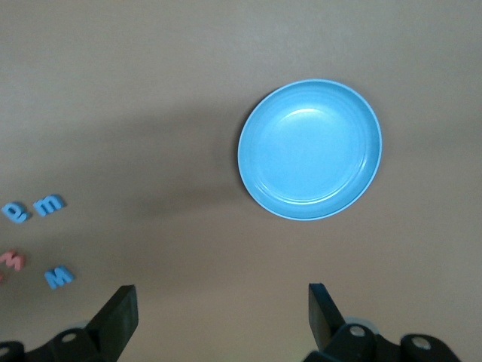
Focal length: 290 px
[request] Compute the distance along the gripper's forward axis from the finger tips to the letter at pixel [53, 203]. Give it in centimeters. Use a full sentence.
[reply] For the fingertips to be even with the letter at pixel [53, 203], the arm must advance 27.3cm.
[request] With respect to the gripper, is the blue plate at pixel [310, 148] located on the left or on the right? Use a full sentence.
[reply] With respect to the fingers, the blue plate at pixel [310, 148] is located on the right.
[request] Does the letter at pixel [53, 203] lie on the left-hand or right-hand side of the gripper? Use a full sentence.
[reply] To reach the letter at pixel [53, 203], the hand has to go left.
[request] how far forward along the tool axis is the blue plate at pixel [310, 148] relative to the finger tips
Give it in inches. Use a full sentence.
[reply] Along where the gripper points, the separation between its tips and the blue plate at pixel [310, 148] is 10.4in.
